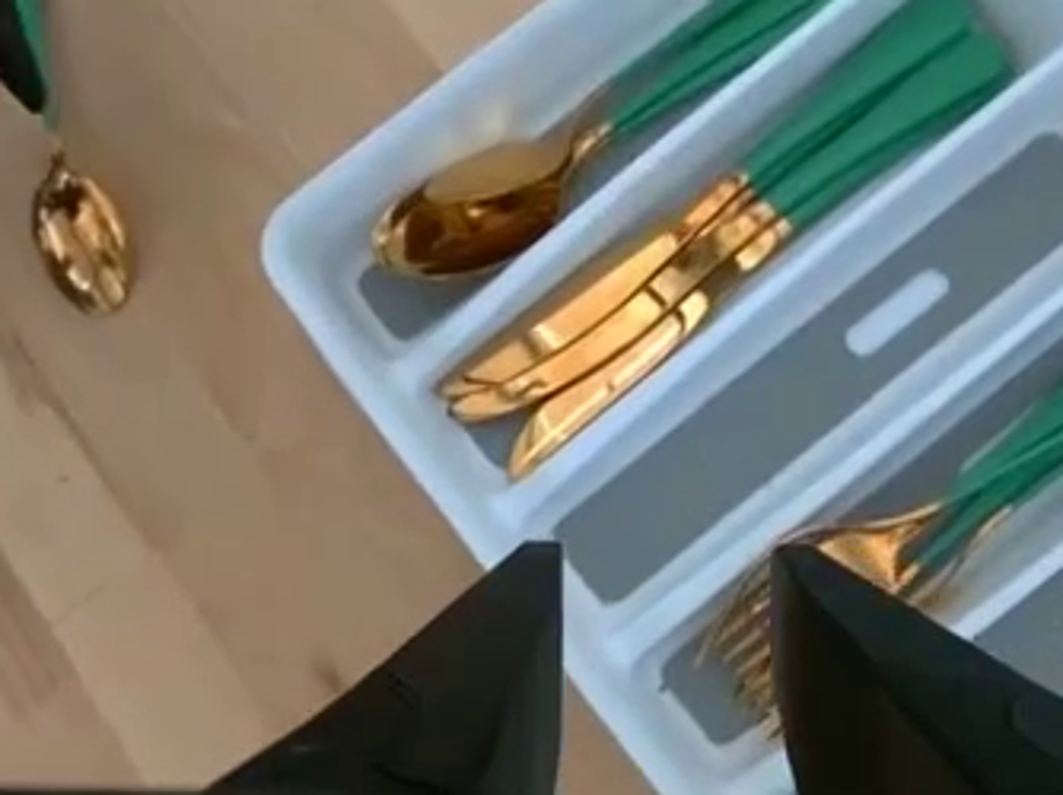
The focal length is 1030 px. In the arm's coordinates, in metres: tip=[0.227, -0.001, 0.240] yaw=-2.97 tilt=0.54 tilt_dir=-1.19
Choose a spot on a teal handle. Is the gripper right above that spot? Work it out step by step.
Teal handle: at (930, 23)
Spot straight below the gripper: (690, 576)
Offset right in the image ≈ 0.087 m
Offset up in the image ≈ 0.193 m
Image right, in the arm's axes = (cos(yaw), sin(yaw)) = (cos(-2.97), sin(-2.97)) = (-0.985, -0.171)
Image up, in the arm's axes = (-sin(yaw), cos(yaw)) = (0.171, -0.985)
Move = offset right * image right + offset up * image up = 0.087 * (-0.985, -0.171) + 0.193 * (0.171, -0.985) = (-0.053, -0.205) m
Goal = tip + move = (0.227, -0.001) + (-0.053, -0.205) = (0.174, -0.206) m
Length of the move = sqrt((-0.053)^2 + (-0.205)^2) = 0.212 m
Lined up (within 0.02 m)? 0.212 >= 0.02, so no
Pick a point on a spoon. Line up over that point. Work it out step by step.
Spoon: at (478, 214)
Spot straight below the gripper: (690, 576)
Offset right in the image ≈ -0.069 m
Offset up in the image ≈ 0.119 m
Image right, in the arm's axes = (cos(yaw), sin(yaw)) = (cos(-2.97), sin(-2.97)) = (-0.985, -0.171)
Image up, in the arm's axes = (-sin(yaw), cos(yaw)) = (0.171, -0.985)
Move = offset right * image right + offset up * image up = -0.069 * (-0.985, -0.171) + 0.119 * (0.171, -0.985) = (0.088, -0.105) m
Goal = tip + move = (0.227, -0.001) + (0.088, -0.105) = (0.315, -0.106) m
Length of the move = sqrt(0.088^2 + (-0.105)^2) = 0.137 m
Lined up before the move (within 0.02 m)? 0.137 >= 0.02, so no
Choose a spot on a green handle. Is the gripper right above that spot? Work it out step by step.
Green handle: at (698, 65)
Spot straight below the gripper: (690, 576)
Offset right in the image ≈ 0.006 m
Offset up in the image ≈ 0.182 m
Image right, in the arm's axes = (cos(yaw), sin(yaw)) = (cos(-2.97), sin(-2.97)) = (-0.985, -0.171)
Image up, in the arm's axes = (-sin(yaw), cos(yaw)) = (0.171, -0.985)
Move = offset right * image right + offset up * image up = 0.006 * (-0.985, -0.171) + 0.182 * (0.171, -0.985) = (0.025, -0.180) m
Goal = tip + move = (0.227, -0.001) + (0.025, -0.180) = (0.252, -0.181) m
Length of the move = sqrt(0.025^2 + (-0.180)^2) = 0.182 m
Lined up (within 0.02 m)? 0.182 >= 0.02, so no
